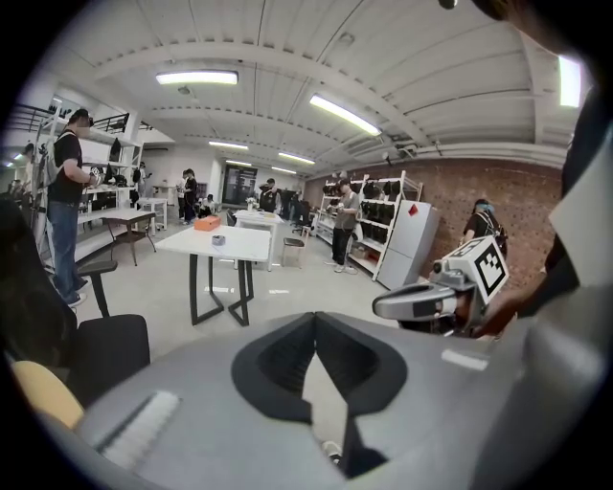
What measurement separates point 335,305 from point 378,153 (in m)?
3.188

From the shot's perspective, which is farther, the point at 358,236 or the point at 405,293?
the point at 358,236

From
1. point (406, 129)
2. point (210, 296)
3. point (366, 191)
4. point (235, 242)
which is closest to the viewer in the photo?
point (235, 242)

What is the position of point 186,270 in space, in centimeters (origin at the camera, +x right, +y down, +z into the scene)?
(-161.1, 35.1, 156.4)

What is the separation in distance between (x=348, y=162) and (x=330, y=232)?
2609 millimetres

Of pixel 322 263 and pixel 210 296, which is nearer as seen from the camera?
pixel 210 296

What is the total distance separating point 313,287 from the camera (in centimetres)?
193.9

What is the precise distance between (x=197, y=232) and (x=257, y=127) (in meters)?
3.727

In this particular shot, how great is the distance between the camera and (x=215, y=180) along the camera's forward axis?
195.32 inches

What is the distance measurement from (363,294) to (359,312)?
45.9cm

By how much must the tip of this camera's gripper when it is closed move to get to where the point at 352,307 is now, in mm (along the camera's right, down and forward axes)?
(542, 731, 1534)

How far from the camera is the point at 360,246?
326.2 centimetres

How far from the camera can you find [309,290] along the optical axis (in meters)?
1.855

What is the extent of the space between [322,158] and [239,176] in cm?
331.9

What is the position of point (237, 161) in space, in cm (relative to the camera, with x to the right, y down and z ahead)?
(-285.1, -333.3, 499.8)

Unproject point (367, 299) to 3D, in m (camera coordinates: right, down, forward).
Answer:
(0.833, 0.779, 1.876)

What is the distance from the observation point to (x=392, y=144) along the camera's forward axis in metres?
2.310

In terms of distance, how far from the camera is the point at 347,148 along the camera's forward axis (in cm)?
331.4

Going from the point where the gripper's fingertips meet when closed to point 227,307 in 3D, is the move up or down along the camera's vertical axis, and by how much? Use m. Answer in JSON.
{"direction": "down", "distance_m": 0.575}

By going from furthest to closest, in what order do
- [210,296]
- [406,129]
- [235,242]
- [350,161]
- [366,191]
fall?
[350,161] > [366,191] > [406,129] > [210,296] > [235,242]

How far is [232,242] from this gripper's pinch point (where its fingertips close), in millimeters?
975

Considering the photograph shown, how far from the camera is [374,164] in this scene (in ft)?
10.985

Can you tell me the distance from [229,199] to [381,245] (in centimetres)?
569.6

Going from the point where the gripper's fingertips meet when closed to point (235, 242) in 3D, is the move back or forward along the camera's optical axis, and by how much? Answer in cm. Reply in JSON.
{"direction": "forward", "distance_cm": 82.9}

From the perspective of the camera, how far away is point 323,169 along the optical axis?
5.565m

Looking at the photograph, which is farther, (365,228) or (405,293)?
(365,228)

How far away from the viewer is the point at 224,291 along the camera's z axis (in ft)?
4.769
